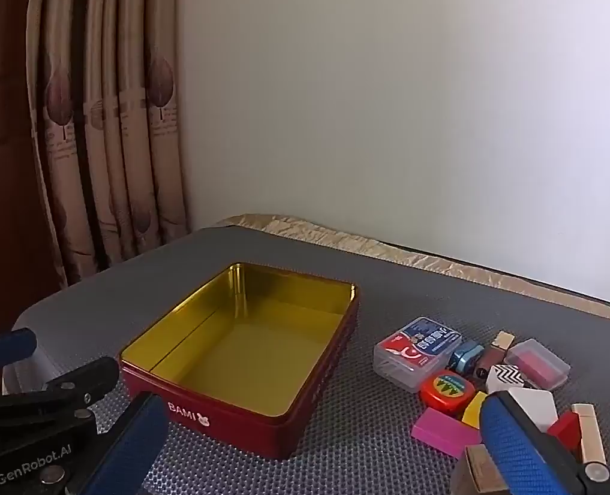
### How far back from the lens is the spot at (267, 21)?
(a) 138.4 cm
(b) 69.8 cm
b

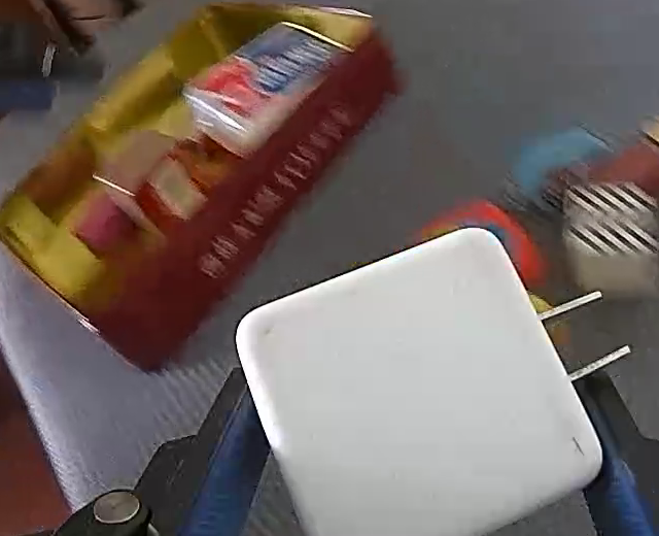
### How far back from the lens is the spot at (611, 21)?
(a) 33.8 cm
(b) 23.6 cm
a

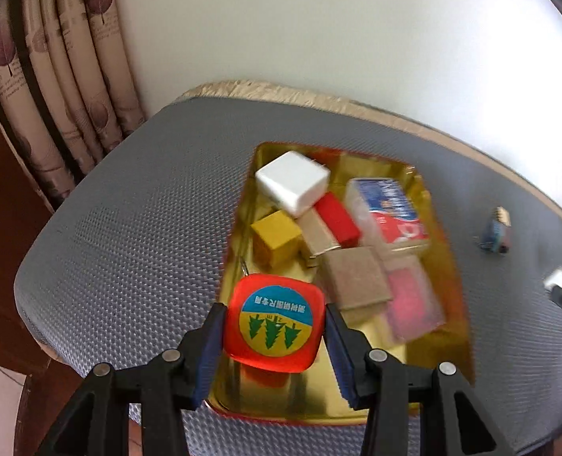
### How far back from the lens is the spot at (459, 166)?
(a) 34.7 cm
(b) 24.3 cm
a

